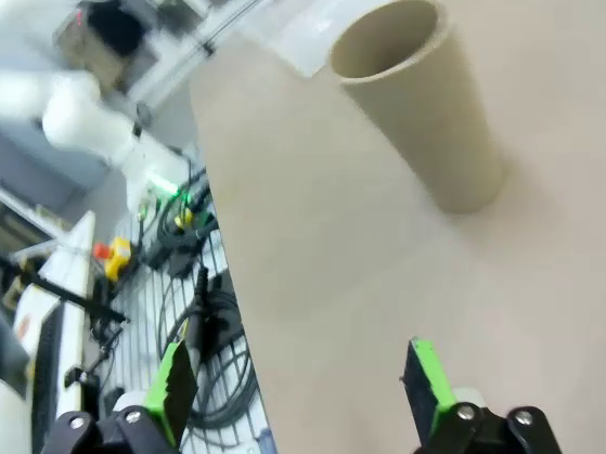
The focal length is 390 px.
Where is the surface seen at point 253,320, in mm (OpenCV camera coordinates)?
(-50, 93, 385)

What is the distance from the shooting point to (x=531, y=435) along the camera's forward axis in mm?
76

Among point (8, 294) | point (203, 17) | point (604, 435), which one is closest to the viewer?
point (604, 435)

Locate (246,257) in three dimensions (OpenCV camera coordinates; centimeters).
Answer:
(-6.3, 3.4, 43.9)

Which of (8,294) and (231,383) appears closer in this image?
(231,383)

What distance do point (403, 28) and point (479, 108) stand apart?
0.243 feet

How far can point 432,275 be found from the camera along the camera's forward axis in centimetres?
29.9

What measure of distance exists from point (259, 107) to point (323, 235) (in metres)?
0.314

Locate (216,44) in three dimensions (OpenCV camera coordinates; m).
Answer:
(-0.860, -1.826, 3.601)

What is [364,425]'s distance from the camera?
0.873 feet

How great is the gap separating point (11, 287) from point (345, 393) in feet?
9.299

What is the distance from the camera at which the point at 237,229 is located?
1.567 ft

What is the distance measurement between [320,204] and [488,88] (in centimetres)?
21.7

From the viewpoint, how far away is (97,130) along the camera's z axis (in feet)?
2.435

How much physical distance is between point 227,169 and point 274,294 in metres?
0.253

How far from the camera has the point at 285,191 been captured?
1.513ft

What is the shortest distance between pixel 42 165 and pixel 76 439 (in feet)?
15.439

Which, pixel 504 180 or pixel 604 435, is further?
pixel 504 180

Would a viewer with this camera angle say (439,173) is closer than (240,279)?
Yes

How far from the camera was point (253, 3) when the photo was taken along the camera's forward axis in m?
3.438

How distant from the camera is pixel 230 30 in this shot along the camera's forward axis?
356.1 centimetres

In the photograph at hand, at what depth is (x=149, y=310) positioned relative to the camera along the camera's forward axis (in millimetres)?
765

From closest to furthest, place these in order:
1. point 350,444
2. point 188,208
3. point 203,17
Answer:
1. point 350,444
2. point 188,208
3. point 203,17
